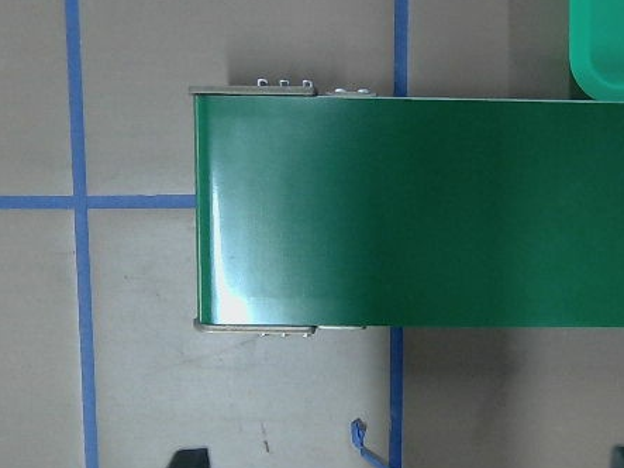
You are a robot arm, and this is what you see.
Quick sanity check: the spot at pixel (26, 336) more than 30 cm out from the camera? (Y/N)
Y

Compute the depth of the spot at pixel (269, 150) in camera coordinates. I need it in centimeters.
41.9 cm

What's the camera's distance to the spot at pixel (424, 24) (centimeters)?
47.1 cm

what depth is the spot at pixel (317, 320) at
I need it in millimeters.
432 mm

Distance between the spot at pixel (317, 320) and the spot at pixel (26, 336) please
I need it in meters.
0.242 m

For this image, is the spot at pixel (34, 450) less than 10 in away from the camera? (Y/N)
N

